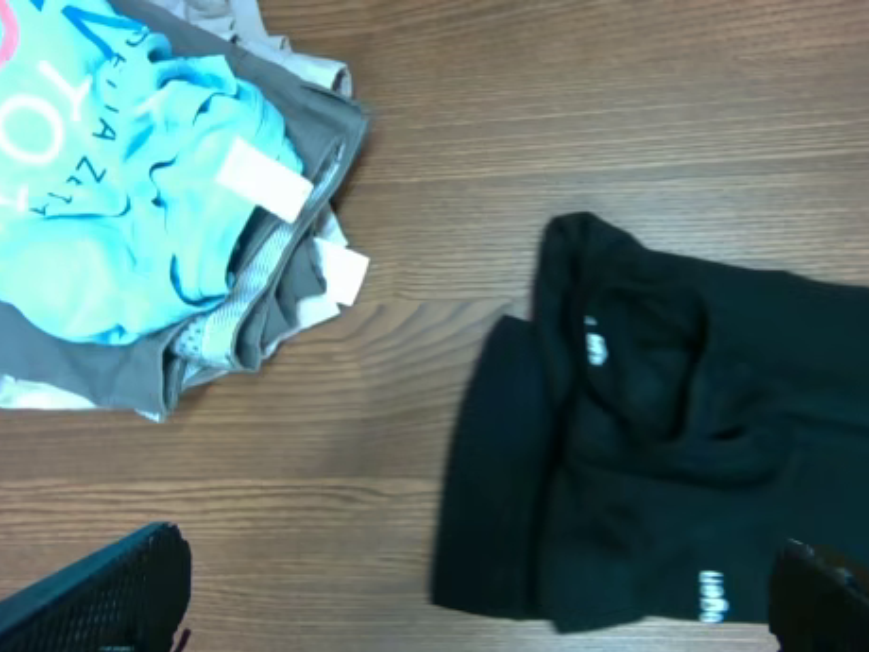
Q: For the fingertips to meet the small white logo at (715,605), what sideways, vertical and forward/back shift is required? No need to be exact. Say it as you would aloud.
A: fifteen centimetres to the right / twenty-five centimetres down / twenty-one centimetres forward
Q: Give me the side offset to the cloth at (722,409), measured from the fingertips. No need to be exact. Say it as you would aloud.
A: fifteen centimetres to the right
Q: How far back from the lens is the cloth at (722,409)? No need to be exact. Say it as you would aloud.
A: thirty-nine centimetres
